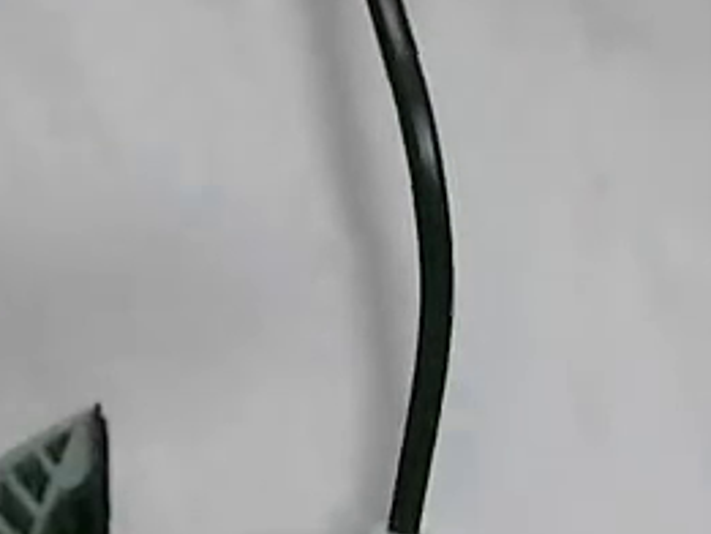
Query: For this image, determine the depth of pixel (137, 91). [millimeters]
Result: ~211 millimeters
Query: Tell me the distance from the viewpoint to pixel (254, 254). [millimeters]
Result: ~214 millimeters
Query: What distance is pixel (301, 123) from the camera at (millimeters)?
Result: ~209 millimeters
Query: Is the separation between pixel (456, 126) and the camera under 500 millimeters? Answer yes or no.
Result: Yes
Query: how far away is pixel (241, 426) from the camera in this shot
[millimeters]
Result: ~220 millimeters
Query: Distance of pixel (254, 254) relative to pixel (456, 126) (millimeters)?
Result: ~41 millimeters
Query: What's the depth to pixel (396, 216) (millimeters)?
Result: ~210 millimeters
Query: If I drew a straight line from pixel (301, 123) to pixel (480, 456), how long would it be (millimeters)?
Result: ~64 millimeters
